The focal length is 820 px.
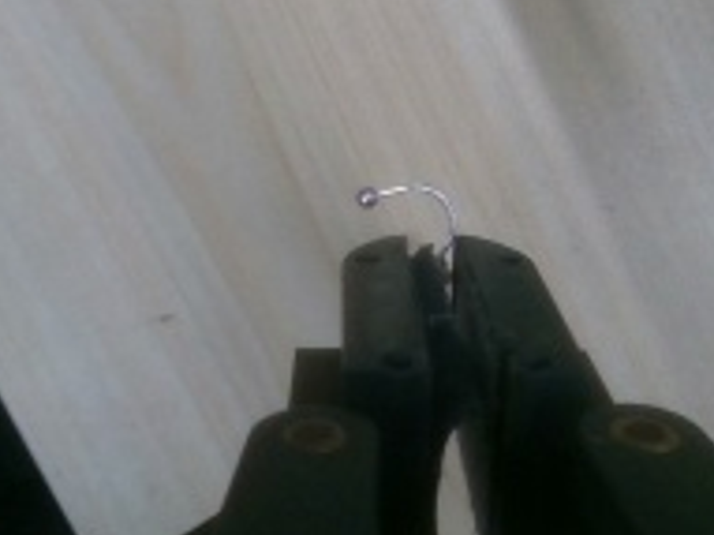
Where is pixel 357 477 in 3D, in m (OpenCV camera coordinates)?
(0.000, 0.017, 0.068)

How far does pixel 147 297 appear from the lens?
15.5cm

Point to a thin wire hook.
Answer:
[368,196]

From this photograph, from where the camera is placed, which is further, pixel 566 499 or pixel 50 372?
pixel 50 372

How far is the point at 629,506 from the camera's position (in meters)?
0.06

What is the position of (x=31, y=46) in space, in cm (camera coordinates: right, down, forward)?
(-6.0, -4.1, 14.8)

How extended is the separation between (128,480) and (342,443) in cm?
10.2

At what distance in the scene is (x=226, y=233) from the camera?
5.98 inches

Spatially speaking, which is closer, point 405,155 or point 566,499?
point 566,499

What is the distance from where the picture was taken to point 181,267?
154 mm

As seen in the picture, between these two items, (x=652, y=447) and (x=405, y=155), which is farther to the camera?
(x=405, y=155)

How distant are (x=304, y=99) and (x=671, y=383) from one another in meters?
0.09

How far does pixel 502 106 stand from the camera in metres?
0.14

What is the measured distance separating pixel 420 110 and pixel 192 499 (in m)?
0.09

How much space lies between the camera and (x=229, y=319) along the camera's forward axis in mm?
155

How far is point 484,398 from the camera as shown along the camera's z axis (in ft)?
0.28

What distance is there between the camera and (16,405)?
16.1cm

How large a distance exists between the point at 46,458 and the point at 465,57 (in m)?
0.11
